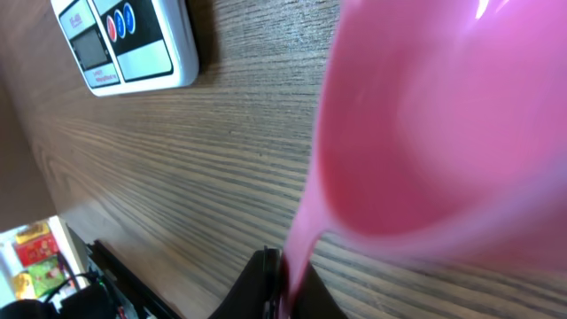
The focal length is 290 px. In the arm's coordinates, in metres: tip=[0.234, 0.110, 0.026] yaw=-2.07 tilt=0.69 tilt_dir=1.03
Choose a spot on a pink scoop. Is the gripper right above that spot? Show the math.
Pink scoop: at (438, 177)
Where the gripper would land: (338, 213)
Offset right in the image ≈ 0.034 m
Offset up in the image ≈ 0.030 m
Image right, in the arm's axes = (cos(yaw), sin(yaw)) = (cos(-2.07), sin(-2.07)) = (-0.479, -0.878)
Image up, in the arm's axes = (-sin(yaw), cos(yaw)) = (0.878, -0.479)
Move = offset right × image right + offset up × image up = 0.034 × (-0.479, -0.878) + 0.030 × (0.878, -0.479) = (0.010, -0.044) m
New position = tip + move = (0.234, 0.110) + (0.010, -0.044) = (0.244, 0.066) m
Length of the move = √(0.010² + (-0.044)²) = 0.045 m
Lined up (within 0.02 m)? 0.045 ≥ 0.02, so no
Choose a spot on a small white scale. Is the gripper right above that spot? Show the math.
Small white scale: at (128, 35)
Where the gripper would land: (338, 213)
Offset right in the image ≈ -0.129 m
Offset up in the image ≈ 0.071 m
Image right, in the arm's axes = (cos(yaw), sin(yaw)) = (cos(-2.07), sin(-2.07)) = (-0.479, -0.878)
Image up, in the arm's axes = (-sin(yaw), cos(yaw)) = (0.878, -0.479)
Move = offset right × image right + offset up × image up = -0.129 × (-0.479, -0.878) + 0.071 × (0.878, -0.479) = (0.124, 0.079) m
New position = tip + move = (0.234, 0.110) + (0.124, 0.079) = (0.358, 0.189) m
Length of the move = √(0.124² + 0.079²) = 0.147 m
Lined up (within 0.02 m)? 0.147 ≥ 0.02, so no
